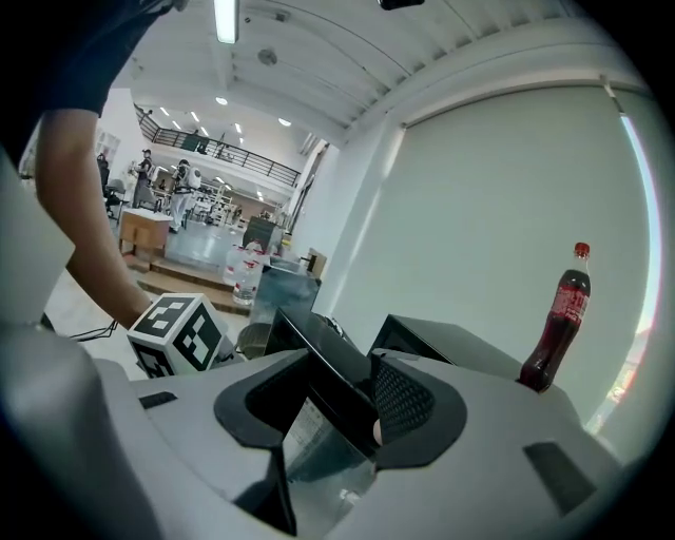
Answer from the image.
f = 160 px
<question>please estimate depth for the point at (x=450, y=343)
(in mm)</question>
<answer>218 mm</answer>
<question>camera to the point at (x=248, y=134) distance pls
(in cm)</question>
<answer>396 cm</answer>
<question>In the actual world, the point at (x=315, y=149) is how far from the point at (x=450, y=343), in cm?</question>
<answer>691 cm</answer>
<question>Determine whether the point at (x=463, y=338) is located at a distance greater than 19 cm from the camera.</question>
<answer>yes</answer>
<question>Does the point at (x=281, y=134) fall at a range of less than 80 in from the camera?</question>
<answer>no</answer>
